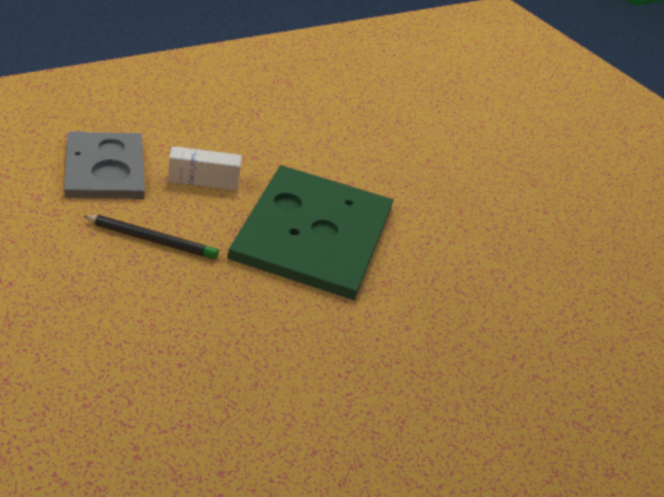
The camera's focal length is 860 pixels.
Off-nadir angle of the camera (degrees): 50 degrees
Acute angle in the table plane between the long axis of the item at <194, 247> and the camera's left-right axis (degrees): 13 degrees
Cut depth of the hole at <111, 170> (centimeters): 0.7 centimeters
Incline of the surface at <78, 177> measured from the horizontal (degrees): 0 degrees
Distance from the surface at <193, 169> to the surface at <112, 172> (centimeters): 7.0 centimeters
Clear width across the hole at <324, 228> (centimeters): 2.2 centimeters
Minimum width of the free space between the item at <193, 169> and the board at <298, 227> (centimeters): 2.4 centimeters
